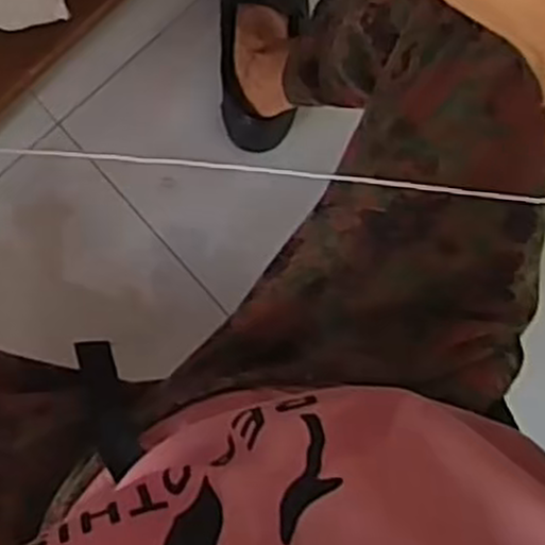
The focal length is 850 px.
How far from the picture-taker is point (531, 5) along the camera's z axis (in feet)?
0.895

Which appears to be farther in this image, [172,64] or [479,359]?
[172,64]

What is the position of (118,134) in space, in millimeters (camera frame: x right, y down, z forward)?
(-157, -140, 852)

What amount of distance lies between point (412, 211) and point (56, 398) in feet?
0.815

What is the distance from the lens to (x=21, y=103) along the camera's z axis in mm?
852

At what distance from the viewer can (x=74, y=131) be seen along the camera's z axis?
2.803ft

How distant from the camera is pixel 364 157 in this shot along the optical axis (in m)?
0.526

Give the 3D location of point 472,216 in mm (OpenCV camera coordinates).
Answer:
(115, -33, 507)

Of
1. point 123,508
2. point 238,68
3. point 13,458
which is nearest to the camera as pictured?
point 123,508

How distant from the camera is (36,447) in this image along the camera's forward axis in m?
0.510

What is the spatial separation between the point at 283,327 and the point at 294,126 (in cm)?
37.3

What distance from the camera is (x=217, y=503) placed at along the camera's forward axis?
1.105 feet

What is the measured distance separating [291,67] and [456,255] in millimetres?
275

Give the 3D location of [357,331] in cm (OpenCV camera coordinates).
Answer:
(5.0, 3.6, 52.0)

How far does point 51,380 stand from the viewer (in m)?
0.532

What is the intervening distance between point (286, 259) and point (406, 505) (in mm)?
284

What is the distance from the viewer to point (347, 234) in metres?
0.517

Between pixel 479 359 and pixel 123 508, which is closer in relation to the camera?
pixel 123 508

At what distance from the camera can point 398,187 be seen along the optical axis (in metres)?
0.512

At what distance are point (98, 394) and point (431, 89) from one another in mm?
267

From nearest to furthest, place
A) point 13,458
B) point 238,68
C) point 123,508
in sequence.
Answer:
point 123,508, point 13,458, point 238,68

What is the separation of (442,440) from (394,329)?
235 millimetres
